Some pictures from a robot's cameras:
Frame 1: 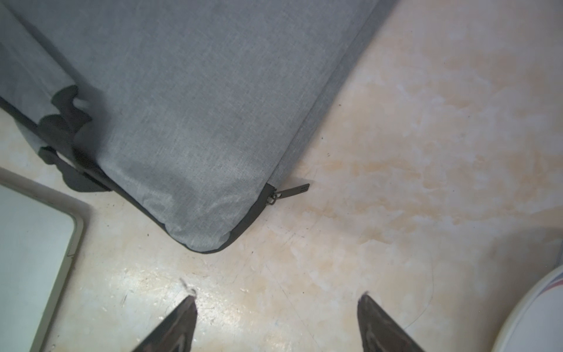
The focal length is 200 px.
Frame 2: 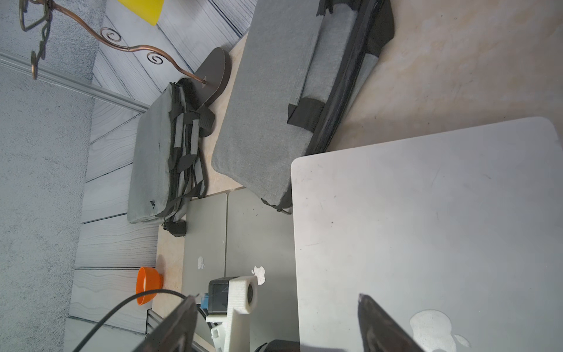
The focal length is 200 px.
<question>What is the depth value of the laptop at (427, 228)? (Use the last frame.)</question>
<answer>152 mm</answer>
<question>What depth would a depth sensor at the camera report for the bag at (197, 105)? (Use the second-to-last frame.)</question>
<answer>153 mm</answer>
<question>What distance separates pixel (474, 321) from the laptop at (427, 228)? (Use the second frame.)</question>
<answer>60 mm</answer>
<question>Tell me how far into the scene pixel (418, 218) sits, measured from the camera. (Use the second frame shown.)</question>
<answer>156 mm</answer>
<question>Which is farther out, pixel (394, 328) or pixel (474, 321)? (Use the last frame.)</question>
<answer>Pixel (474, 321)</answer>
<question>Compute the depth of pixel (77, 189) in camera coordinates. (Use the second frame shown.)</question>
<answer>611 mm</answer>
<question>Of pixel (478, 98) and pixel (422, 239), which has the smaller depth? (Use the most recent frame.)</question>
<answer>Pixel (422, 239)</answer>
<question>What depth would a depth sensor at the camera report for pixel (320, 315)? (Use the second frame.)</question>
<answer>176 mm</answer>
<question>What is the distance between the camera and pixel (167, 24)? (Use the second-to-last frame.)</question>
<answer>155 mm</answer>
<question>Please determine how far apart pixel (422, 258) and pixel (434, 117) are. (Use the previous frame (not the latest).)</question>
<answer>113 mm</answer>
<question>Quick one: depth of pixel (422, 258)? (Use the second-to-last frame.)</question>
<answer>165 mm</answer>
